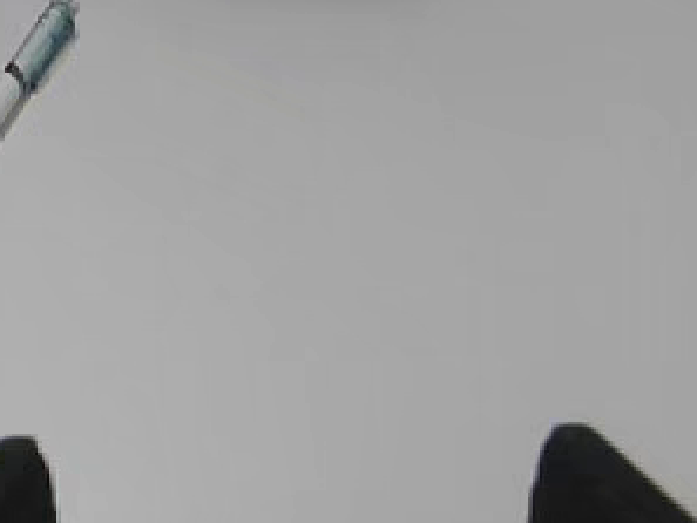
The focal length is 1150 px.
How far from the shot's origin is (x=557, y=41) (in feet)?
1.664

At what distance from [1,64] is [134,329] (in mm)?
154

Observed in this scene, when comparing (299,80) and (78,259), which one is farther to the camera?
(299,80)

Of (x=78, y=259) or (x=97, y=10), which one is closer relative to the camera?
(x=78, y=259)

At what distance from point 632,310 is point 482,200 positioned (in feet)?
0.235

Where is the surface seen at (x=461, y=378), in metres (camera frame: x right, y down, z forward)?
(0.039, 0.040, 0.396)

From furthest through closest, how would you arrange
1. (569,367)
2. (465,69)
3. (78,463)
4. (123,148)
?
(465,69) → (123,148) → (569,367) → (78,463)

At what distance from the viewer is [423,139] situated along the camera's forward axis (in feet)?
1.533

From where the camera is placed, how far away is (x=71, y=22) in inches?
19.77

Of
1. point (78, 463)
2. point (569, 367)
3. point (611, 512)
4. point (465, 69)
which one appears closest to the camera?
point (611, 512)

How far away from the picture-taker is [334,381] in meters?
0.393

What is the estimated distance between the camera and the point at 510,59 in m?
0.499

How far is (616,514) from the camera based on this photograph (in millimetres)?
98

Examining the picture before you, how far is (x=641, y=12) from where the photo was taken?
0.520 meters

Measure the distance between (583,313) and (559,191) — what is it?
0.194ft

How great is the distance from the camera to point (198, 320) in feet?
1.337

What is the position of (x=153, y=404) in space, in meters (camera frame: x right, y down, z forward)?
(-0.066, 0.048, 0.385)

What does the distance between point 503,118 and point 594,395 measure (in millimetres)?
134

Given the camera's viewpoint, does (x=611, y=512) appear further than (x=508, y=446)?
No

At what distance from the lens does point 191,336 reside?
0.402 meters

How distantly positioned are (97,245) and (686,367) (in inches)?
8.51

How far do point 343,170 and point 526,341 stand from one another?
0.339 ft

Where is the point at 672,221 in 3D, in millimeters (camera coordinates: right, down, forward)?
(123, -15, 443)
